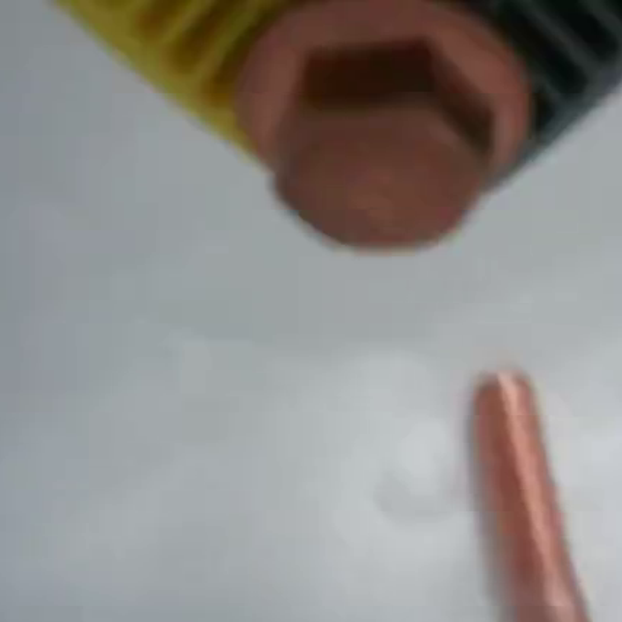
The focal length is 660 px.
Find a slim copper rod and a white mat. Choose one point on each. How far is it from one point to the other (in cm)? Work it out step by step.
Slim copper rod: at (532, 541), depth ≈ 19.7 cm
White mat: at (126, 510), depth ≈ 21.9 cm
Offset across the image ≈ 13.0 cm
Depth offset = 21.9 - 19.7 = 2.2 cm
Distance = √(offset across the image² + depth offset²) = √(13.0² + 2.2²) = 13.2 cm
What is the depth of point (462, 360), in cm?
19.5
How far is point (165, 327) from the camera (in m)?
0.21
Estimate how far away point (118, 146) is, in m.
0.20
